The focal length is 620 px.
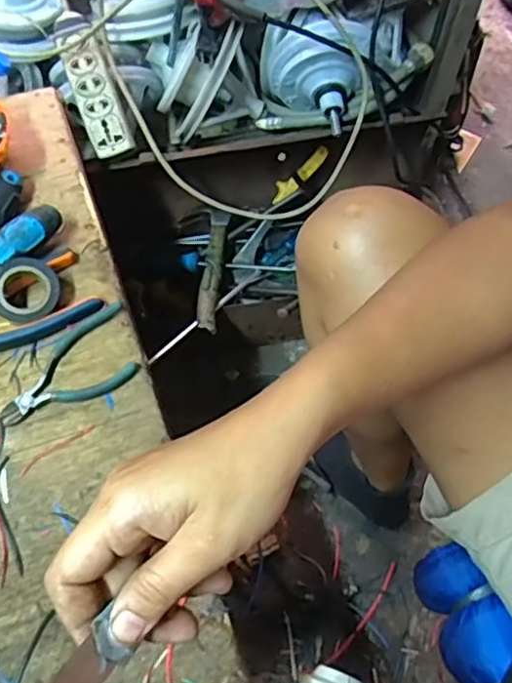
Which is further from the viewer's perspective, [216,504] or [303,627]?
[303,627]

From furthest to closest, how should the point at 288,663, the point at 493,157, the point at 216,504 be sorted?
the point at 493,157 > the point at 288,663 > the point at 216,504

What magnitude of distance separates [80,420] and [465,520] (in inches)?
12.82

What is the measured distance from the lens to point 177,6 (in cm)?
73.5

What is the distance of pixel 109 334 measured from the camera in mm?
561

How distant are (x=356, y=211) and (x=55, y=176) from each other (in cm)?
35.0

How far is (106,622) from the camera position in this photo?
279 millimetres

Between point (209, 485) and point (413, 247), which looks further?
point (413, 247)

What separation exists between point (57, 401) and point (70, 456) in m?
0.047

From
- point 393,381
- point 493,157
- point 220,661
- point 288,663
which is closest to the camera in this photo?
point 393,381

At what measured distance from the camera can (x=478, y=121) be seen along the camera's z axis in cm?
111.6

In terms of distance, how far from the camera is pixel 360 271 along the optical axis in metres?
0.431

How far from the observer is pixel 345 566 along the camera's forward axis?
2.574 ft

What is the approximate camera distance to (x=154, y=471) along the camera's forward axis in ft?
0.914

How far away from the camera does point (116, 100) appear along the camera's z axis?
2.323 feet

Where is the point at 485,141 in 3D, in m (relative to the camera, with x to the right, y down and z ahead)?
(0.411, -0.357, 1.068)

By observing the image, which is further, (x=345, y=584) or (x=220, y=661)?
(x=345, y=584)

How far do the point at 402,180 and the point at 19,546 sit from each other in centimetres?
64.8

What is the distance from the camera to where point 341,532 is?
0.801m

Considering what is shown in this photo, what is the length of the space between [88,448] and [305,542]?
375mm

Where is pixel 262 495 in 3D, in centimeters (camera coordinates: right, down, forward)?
(0.3, 6.7, 28.1)

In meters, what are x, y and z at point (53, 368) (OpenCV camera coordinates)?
(-0.172, 0.022, 0.548)

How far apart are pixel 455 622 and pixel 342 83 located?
610 mm
